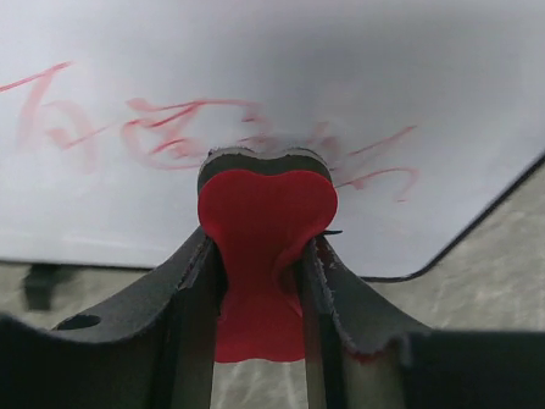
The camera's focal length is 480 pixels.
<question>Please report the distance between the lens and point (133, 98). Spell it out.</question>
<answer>sixteen centimetres</answer>
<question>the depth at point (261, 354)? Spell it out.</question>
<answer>fifteen centimetres</answer>
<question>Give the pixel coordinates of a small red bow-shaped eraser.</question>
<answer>(261, 219)</answer>
